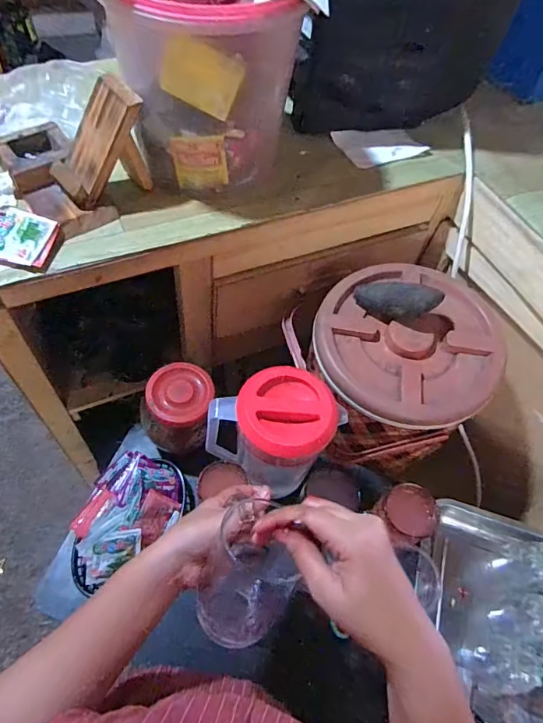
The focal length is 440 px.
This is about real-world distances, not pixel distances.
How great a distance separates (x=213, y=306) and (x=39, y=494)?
3.520ft

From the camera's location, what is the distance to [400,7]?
63.0 cm

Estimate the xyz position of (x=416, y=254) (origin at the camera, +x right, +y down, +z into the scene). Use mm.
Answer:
(271, -201, 873)

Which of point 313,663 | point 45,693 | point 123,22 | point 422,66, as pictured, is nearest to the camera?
point 45,693

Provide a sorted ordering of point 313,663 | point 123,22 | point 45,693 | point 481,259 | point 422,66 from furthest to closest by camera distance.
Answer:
point 481,259, point 422,66, point 313,663, point 123,22, point 45,693

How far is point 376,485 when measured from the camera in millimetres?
761

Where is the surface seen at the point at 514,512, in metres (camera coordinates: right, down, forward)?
(0.466, 0.293, 0.886)

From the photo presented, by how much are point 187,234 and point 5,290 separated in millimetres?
250

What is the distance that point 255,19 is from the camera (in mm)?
490

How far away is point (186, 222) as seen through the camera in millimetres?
635

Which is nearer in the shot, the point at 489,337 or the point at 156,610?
the point at 156,610

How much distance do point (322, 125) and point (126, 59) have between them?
353 mm

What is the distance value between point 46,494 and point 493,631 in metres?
1.296

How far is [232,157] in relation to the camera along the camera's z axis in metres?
0.621

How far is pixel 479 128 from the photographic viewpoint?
94.2cm

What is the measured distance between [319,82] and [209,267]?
34.6cm

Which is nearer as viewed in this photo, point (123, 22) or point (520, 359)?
point (123, 22)

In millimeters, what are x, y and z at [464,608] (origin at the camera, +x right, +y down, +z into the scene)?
(295, 382, 694)

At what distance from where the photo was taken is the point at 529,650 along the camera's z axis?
569 millimetres

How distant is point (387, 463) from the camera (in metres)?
0.749

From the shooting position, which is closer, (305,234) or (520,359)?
(305,234)

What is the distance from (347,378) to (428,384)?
0.113 meters

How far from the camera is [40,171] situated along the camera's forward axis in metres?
0.616
